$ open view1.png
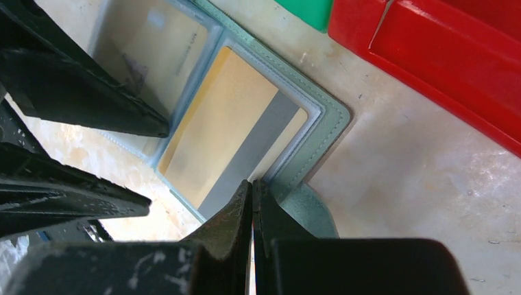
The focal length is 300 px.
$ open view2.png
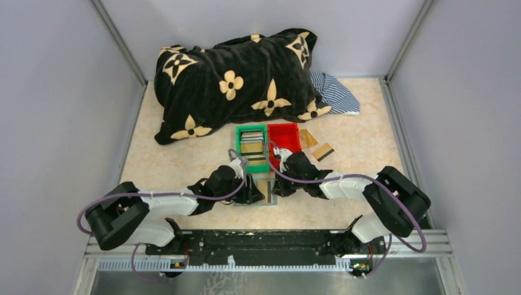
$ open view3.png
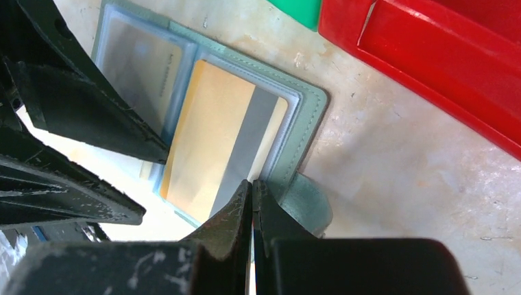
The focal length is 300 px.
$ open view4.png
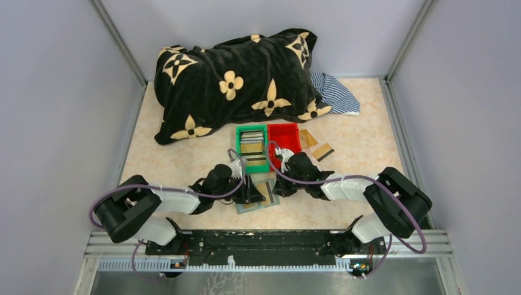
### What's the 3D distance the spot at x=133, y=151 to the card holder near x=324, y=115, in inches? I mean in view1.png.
approximately 5.2 in

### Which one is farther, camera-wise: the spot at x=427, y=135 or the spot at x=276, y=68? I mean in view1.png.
the spot at x=276, y=68

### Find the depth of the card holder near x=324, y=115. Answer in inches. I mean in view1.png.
approximately 5.2 in

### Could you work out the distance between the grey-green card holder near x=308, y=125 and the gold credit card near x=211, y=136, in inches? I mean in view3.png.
approximately 2.1 in

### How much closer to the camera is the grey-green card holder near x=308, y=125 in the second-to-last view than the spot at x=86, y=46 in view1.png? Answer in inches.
2.6 in

